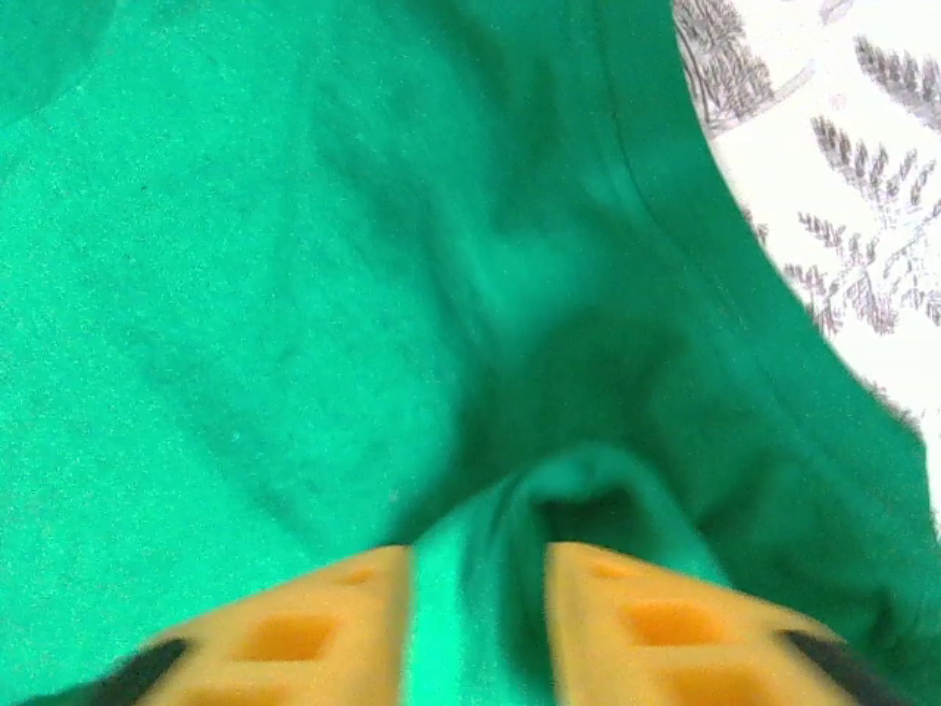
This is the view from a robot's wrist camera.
wrist view, fingers at the green cloth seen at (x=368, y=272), up or down? Answer: Up.
Forward gap along the gripper's pointing direction between gripper tips and the green cloth (centimetres)? Answer: About 10.4 cm.
My fingers vs the green cloth: how far apart, left to right (centimetres)? Answer: Left by 3.4 cm.
